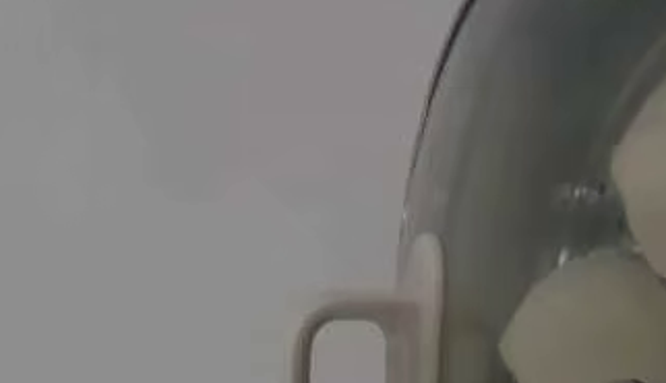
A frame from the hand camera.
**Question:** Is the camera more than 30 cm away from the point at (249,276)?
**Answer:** yep

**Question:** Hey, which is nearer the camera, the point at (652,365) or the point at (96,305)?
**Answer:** Closer: the point at (652,365)

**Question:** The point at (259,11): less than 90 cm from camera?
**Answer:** yep

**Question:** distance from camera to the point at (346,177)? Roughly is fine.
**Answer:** That's 48 cm.

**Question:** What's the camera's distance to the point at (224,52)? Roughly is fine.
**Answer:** The camera is 47 cm from the point at (224,52).

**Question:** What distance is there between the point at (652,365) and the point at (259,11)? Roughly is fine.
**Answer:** Best guess: 34 cm.

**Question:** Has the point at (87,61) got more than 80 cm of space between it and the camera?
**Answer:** nope

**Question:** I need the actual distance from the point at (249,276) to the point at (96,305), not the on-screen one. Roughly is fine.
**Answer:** That's roughly 11 cm.

